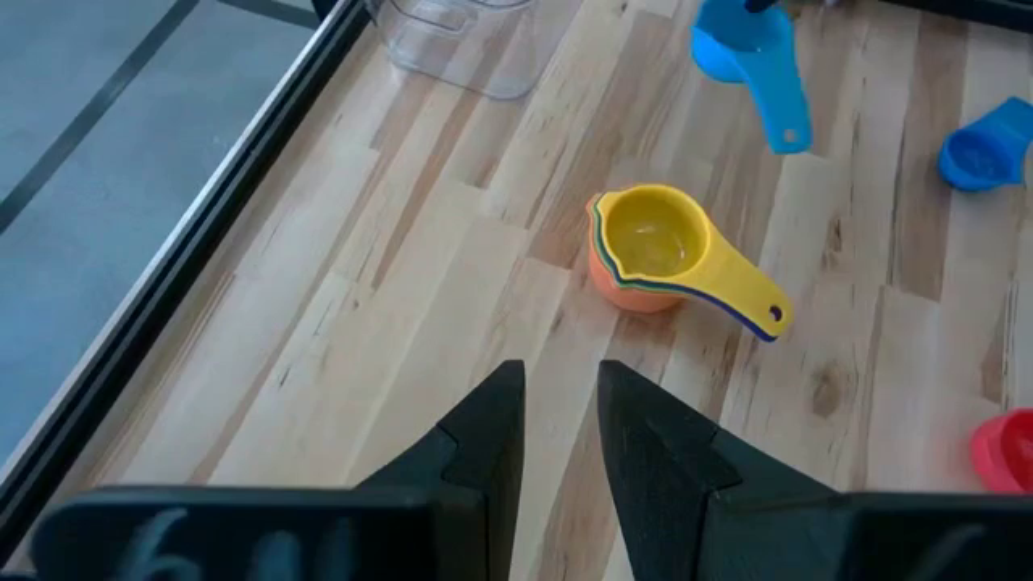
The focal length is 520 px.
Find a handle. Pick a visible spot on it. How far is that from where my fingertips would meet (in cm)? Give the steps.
Where the fingertips would meet: at (568, 386), depth ≈ 11.0 cm
Handle: at (722, 280), depth ≈ 33.3 cm
Ahead = object depth − fingertip depth = 33.3 − 11.0 = 22.3 cm
Right of the fingertips ≈ 11.9 cm
Down from the fingertips ≈ -2.9 cm
Distance = √(ahead² + right² + down²) = √(22.3² + 11.9² + (-2.9)²) = 25.4 cm
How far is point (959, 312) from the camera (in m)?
0.39
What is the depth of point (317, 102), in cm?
48.0
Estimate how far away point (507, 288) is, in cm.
40.4
